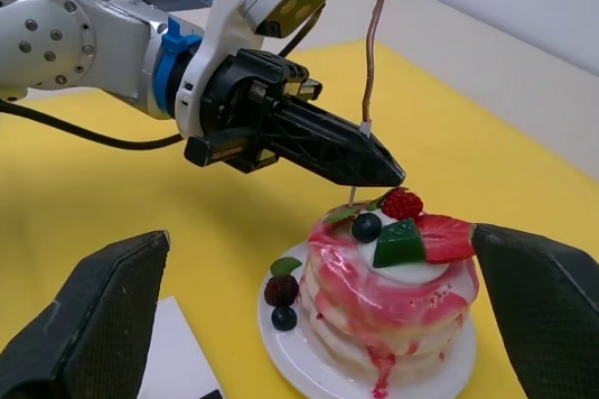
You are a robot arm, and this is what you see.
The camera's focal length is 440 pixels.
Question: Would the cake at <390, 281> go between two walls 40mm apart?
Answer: no

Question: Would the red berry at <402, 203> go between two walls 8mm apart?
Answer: no

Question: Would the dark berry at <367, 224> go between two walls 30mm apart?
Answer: yes

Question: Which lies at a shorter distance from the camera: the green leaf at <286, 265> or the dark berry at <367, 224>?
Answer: dark berry

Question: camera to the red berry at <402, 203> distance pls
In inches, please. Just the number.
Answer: 8.3

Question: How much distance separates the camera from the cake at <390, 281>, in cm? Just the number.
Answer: 19.4

